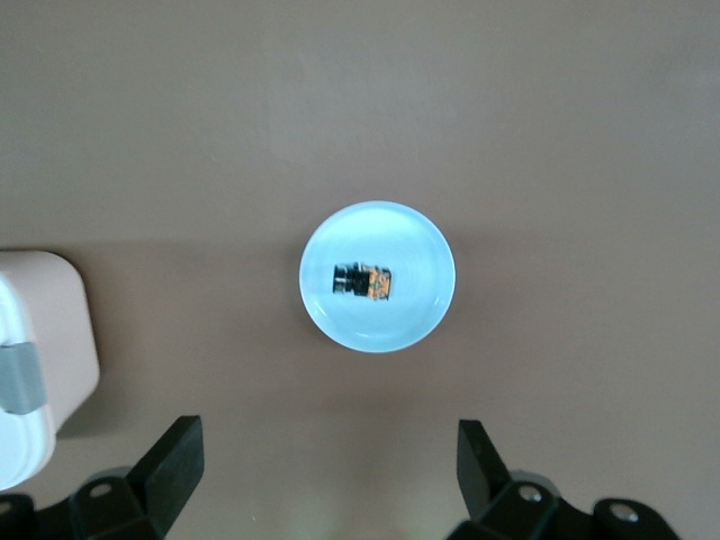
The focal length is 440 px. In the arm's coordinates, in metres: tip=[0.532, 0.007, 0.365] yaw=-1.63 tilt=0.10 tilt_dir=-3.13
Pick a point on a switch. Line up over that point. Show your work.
Switch: pixel (362, 281)
Going straight down, the gripper lands at: (348, 257)
Gap right in the image ≈ 0.016 m
Gap up in the image ≈ -0.024 m
Image right, in the arm's axes = (cos(yaw), sin(yaw)) = (cos(-1.63), sin(-1.63)) = (-0.059, -0.998)
Image up, in the arm's axes = (-sin(yaw), cos(yaw)) = (0.998, -0.059)
Move = gap right × image right + gap up × image up = 0.016 × (-0.059, -0.998) + (-0.024) × (0.998, -0.059) = (-0.025, -0.015) m
Target = tip + move = (0.532, 0.007) + (-0.025, -0.015) = (0.507, -0.008) m
Distance to move = √((-0.025)² + (-0.015)²) = 0.029 m
Lined up before the move (within 0.02 m)? 0.029 ≥ 0.02, so no
